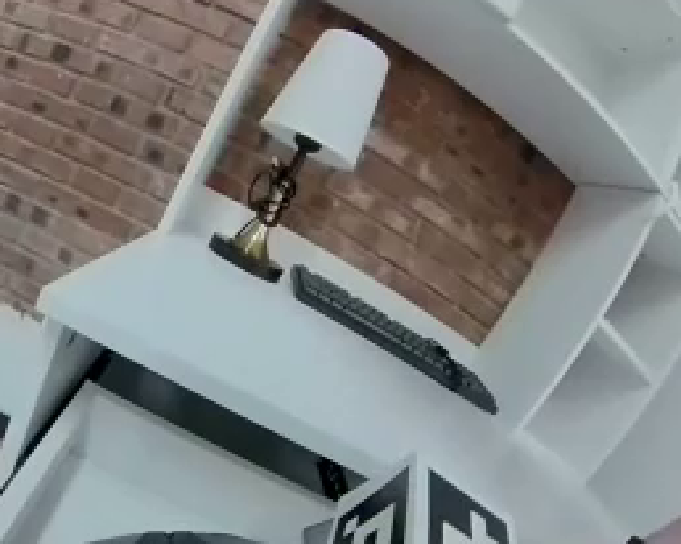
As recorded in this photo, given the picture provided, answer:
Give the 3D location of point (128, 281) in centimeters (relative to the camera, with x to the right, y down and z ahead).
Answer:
(-16.0, 0.3, 27.8)

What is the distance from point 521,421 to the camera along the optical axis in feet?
2.402

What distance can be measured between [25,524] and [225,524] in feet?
0.646

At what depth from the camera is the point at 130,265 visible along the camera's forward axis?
0.314 m

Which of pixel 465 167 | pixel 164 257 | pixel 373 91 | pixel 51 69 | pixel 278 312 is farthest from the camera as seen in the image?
pixel 465 167

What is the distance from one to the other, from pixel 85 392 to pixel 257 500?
192 mm

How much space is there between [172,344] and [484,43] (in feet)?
2.270

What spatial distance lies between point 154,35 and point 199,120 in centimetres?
20.2

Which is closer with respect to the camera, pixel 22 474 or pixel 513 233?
pixel 22 474

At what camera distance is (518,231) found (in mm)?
999

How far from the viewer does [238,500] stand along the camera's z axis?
13.02 inches

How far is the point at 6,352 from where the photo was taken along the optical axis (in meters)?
0.740

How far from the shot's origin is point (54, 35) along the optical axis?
2.149ft

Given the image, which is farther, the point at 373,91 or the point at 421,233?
the point at 421,233

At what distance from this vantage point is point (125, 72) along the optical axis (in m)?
0.717

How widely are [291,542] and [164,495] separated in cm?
13.9

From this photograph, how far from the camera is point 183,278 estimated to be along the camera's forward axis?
0.373m

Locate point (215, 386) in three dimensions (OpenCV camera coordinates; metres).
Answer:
(-0.067, 0.064, 0.210)

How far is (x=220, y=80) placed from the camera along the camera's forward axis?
0.775 metres

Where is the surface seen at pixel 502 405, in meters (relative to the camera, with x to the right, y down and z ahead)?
(0.323, 0.241, 0.787)

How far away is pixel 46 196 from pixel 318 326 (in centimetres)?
67.1

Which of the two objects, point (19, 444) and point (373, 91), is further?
point (373, 91)

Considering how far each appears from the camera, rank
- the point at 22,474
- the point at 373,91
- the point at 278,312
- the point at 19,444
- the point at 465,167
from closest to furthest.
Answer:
1. the point at 22,474
2. the point at 19,444
3. the point at 278,312
4. the point at 373,91
5. the point at 465,167
